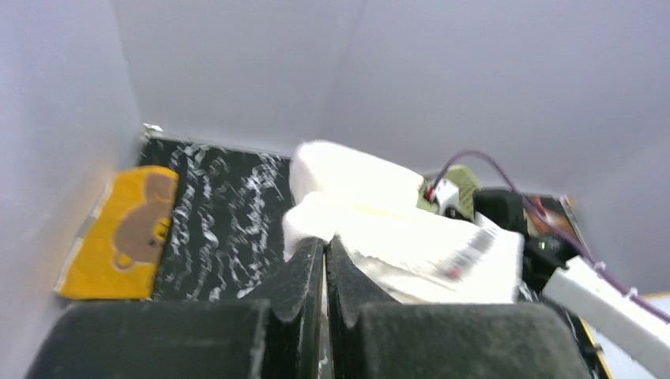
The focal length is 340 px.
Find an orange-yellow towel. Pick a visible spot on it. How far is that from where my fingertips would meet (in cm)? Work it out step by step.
Where the fingertips would meet: pixel (324, 236), depth ≈ 14.9 cm
Orange-yellow towel: pixel (114, 256), depth ≈ 55.7 cm
Ahead = object depth − fingertip depth = 55.7 − 14.9 = 40.8 cm
Right of the fingertips ≈ -35.0 cm
Down from the fingertips ≈ 8.6 cm
Total distance = √(ahead² + right² + down²) = √(40.8² + (-35.0)² + 8.6²) = 54.4 cm
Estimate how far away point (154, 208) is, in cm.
63.2
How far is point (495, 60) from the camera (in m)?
0.66
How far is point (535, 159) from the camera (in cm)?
86.6
